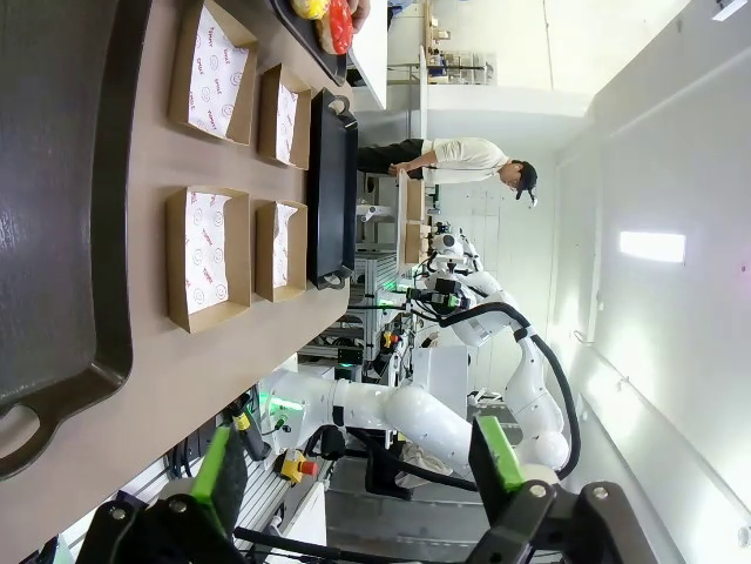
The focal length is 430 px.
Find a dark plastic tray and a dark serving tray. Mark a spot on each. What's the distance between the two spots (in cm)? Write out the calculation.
Dark plastic tray: at (332, 175), depth ≈ 87.3 cm
Dark serving tray: at (66, 111), depth ≈ 24.2 cm
Offset in the image plane ≈ 18.6 cm
Depth offset = 87.3 − 24.2 = 63.1 cm
Total distance = √(offset in the image plane² + depth offset²) = √(18.6² + 63.1²) = 65.8 cm
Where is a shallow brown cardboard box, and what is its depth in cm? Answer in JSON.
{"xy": [212, 316], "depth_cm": 45.8}
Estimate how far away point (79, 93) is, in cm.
25.1
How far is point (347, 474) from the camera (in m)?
3.602
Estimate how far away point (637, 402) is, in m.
2.556
